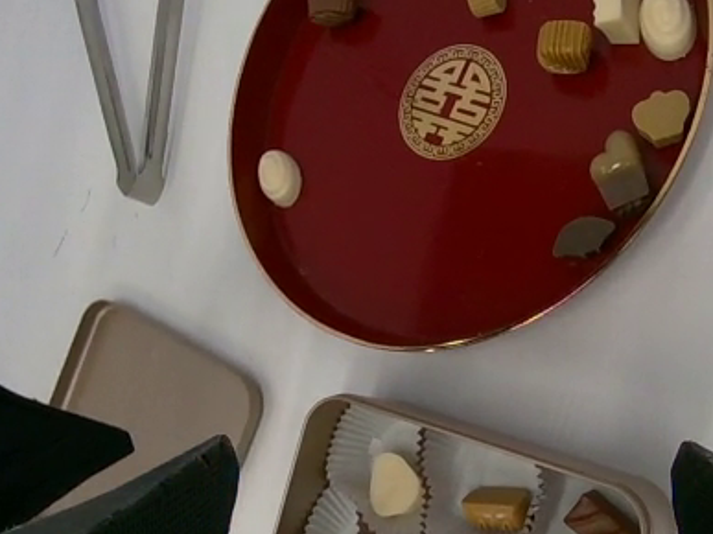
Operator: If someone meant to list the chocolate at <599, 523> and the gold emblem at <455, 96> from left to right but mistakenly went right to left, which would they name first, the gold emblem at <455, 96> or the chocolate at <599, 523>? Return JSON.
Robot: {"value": "the chocolate"}
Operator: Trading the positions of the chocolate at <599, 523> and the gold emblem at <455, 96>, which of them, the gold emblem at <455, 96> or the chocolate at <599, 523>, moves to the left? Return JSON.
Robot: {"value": "the chocolate"}
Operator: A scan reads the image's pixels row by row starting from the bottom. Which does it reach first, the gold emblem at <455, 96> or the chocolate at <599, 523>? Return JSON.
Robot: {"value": "the chocolate"}
